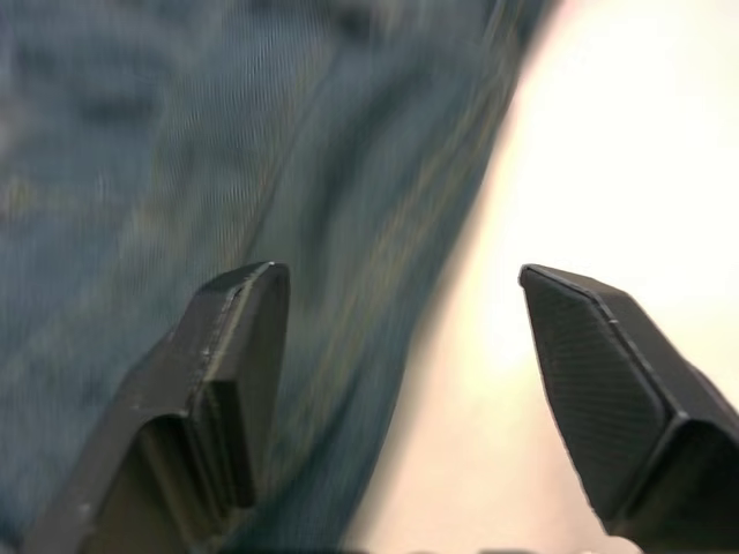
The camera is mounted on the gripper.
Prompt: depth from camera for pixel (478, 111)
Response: about 6.3 inches

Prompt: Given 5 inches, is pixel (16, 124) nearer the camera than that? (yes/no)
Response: no

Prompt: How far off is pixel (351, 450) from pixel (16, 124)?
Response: about 7.2 inches

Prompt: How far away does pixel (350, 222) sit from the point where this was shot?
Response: about 5.2 inches

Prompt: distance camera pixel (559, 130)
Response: about 6.4 inches

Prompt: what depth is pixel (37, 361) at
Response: about 4.4 inches

